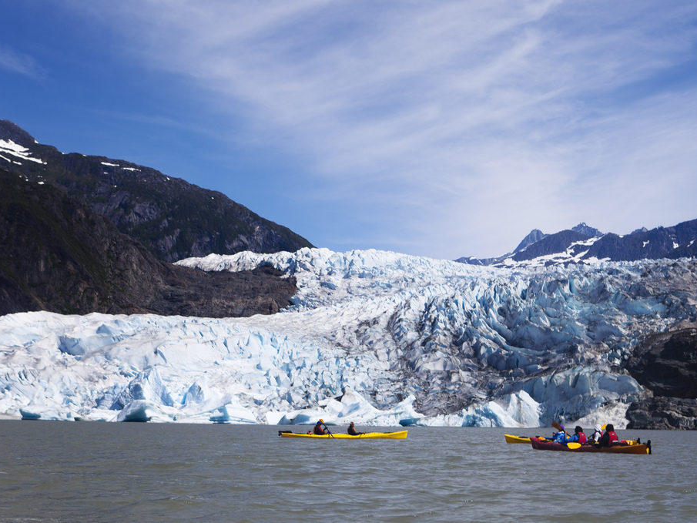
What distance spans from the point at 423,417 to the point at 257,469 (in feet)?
111

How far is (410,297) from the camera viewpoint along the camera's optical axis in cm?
7228

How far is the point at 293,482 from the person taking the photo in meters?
18.4

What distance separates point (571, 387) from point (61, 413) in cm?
4206

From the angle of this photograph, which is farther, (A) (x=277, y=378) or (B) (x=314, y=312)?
(B) (x=314, y=312)

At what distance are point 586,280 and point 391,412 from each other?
26792 mm

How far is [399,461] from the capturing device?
24442mm

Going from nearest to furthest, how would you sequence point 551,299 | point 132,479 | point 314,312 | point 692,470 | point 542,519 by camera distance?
point 542,519 < point 132,479 < point 692,470 < point 551,299 < point 314,312

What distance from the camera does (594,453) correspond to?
2997 centimetres

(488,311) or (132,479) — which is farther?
(488,311)

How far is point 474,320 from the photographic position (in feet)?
211

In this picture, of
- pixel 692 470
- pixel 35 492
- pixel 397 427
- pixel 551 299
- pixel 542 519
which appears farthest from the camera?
pixel 551 299

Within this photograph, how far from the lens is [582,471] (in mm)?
22149

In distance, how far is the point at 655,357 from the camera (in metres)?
53.0

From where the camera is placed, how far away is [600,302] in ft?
201

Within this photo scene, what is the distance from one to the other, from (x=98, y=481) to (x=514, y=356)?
158 feet

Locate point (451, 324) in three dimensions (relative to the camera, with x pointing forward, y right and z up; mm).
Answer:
(65322, 11010, -6745)

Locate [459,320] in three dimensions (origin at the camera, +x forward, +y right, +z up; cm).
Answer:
(6518, 1181, -632)

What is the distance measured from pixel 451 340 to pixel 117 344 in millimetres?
33116

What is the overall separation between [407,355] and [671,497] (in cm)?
4746

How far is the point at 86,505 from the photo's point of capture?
13889mm

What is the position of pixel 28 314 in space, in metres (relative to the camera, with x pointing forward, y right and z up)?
(67.89, -34.82, -5.81)

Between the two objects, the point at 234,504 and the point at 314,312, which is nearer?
the point at 234,504
